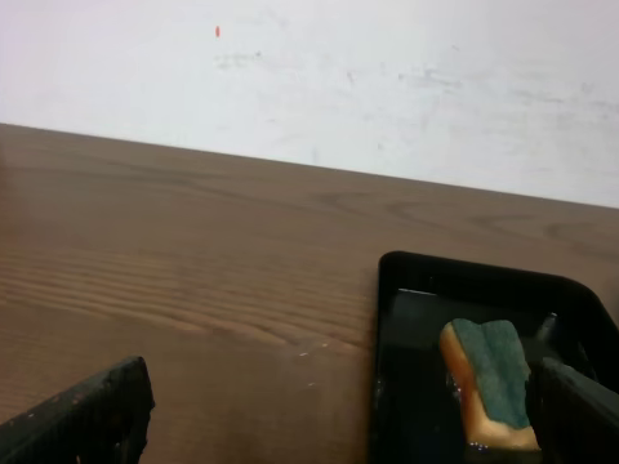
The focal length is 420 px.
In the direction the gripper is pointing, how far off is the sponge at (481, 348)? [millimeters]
157 millimeters.

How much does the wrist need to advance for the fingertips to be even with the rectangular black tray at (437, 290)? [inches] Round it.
10 inches in the pointing direction.

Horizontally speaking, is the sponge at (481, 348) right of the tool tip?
Yep

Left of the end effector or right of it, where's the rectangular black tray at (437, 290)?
For the rectangular black tray at (437, 290), it's right.

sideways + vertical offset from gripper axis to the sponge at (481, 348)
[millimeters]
Shift 100 millimeters right and 129 millimeters down.

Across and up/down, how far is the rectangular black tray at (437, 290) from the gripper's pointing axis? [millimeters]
Shift 89 millimeters right and 142 millimeters down.

